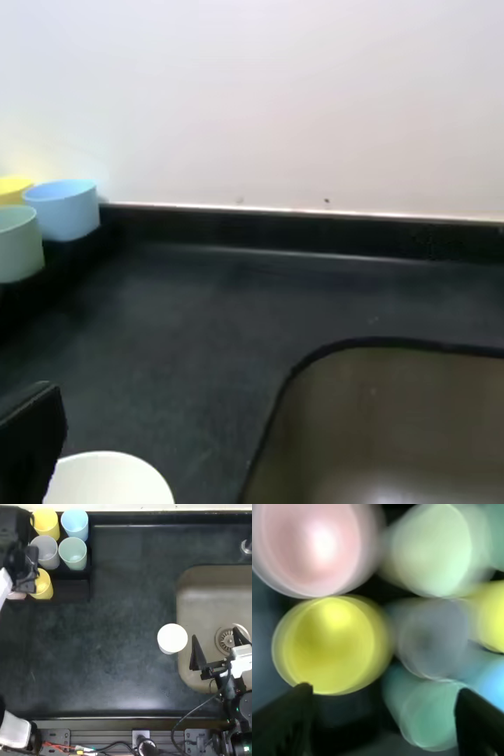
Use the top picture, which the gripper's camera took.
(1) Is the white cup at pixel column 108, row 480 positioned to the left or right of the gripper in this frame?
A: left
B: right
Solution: A
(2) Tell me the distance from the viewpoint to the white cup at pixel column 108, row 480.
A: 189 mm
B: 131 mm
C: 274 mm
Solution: A
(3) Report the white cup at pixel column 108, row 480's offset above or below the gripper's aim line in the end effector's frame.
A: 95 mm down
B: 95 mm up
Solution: A
